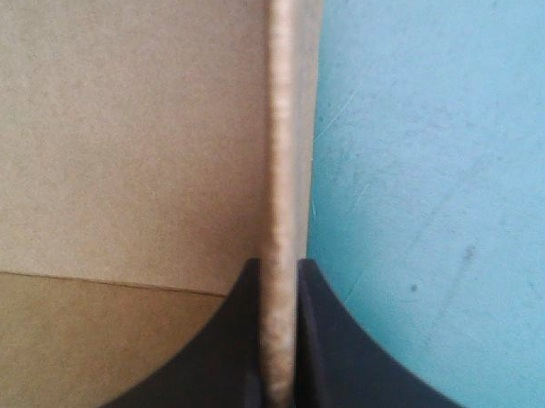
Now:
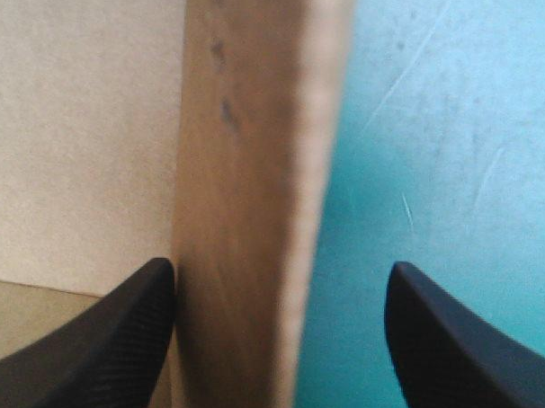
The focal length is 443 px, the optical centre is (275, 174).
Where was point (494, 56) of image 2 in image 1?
[367, 132]
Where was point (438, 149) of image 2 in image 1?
[334, 177]
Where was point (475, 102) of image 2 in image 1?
[356, 154]
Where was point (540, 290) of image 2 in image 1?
[385, 273]
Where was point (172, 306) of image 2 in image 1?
on the gripper
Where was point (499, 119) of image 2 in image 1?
[368, 166]
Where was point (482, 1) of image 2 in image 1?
[364, 103]
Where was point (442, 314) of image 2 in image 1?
on the gripper
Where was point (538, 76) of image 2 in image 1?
[389, 147]
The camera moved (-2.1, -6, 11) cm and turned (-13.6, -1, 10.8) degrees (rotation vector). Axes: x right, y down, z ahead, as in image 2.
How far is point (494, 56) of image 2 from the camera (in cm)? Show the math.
In image 1: (367, 132)
Lens distortion: small
Without the rotation = (367, 132) rotated by (13.6, 1, -10.8) degrees = (360, 3)
Disparity in x = 360 − 494 = -134 px
Pixels from centre = 360 − 275 = 85 px
Depth = (focal length × move right − pixels from centre × move ahead) ÷ disparity = (443 × (-2.1) − 85 × 11) ÷ (-134) = (-930.3 − 935) ÷ (-134) = -1865.3 ÷ (-134) = 13.9 cm
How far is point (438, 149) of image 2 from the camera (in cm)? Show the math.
In image 1: (334, 177)
Lens distortion: small
Without the rotation = (334, 177) rotated by (13.6, 1, -10.8) degrees = (333, 58)
Disparity in x = 333 − 438 = -105 px
Pixels from centre = 333 − 275 = 58 px
Depth = (focal length × move right − pixels from centre × move ahead) ÷ disparity = (443 × (-2.1) − 58 × 11) ÷ (-105) = (-930.3 − 638) ÷ (-105) = -1568.3 ÷ (-105) = 14.9 cm
